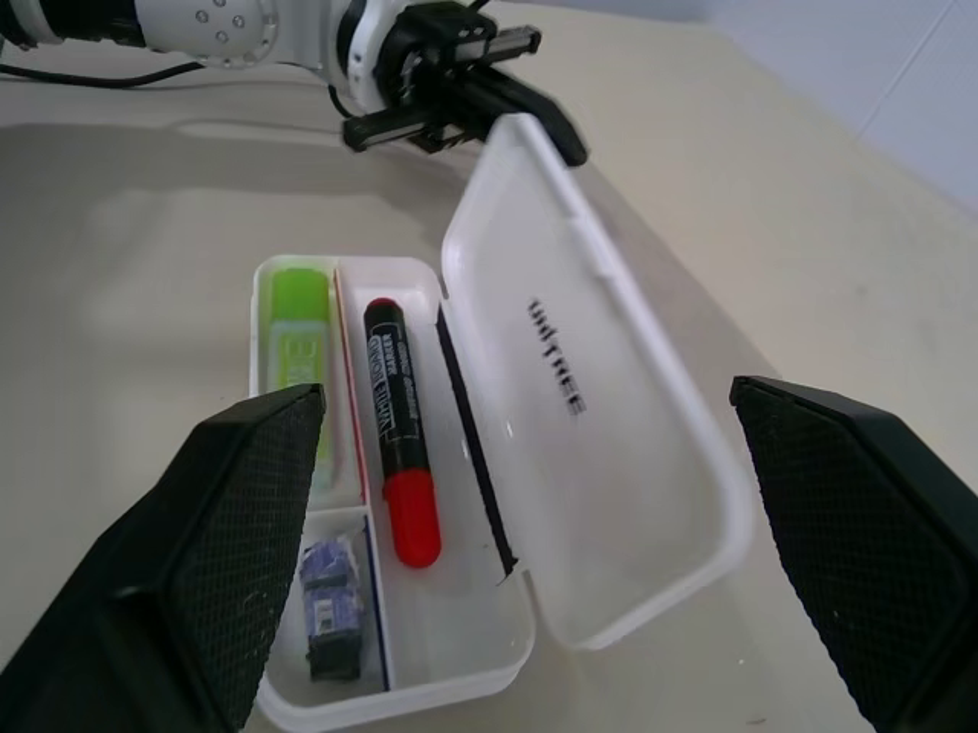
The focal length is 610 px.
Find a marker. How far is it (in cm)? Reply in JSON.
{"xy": [408, 487], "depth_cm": 23.0}
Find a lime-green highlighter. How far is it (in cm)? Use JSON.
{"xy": [300, 289], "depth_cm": 28.2}
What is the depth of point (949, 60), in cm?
53.8
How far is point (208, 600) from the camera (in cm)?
6.1
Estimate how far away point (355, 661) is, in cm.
19.0
